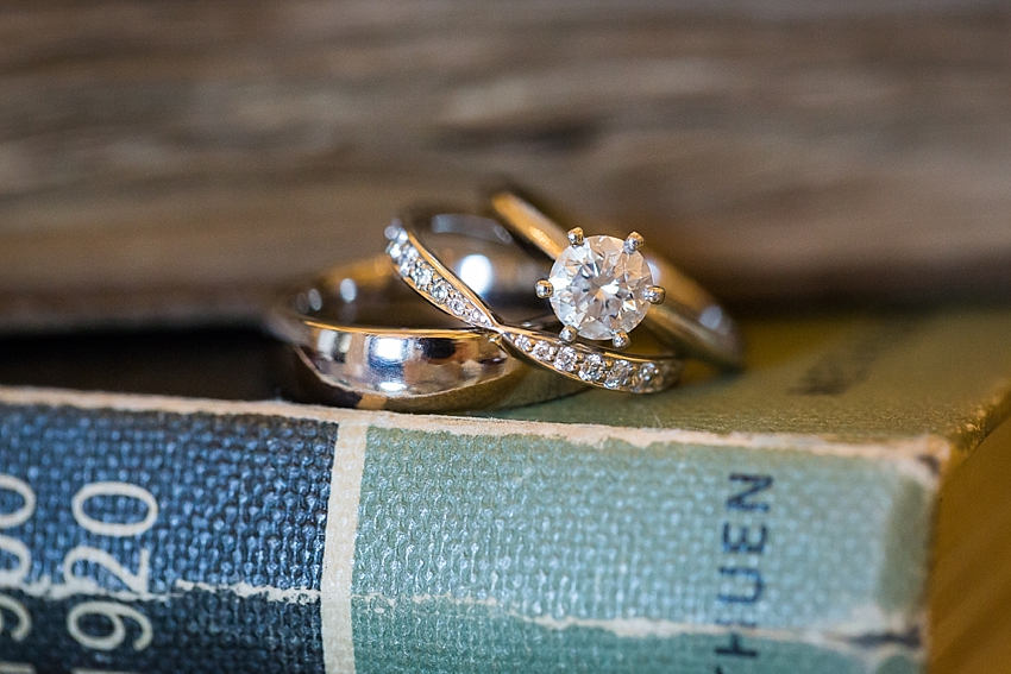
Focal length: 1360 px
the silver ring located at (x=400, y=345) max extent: 2.0 centimeters.
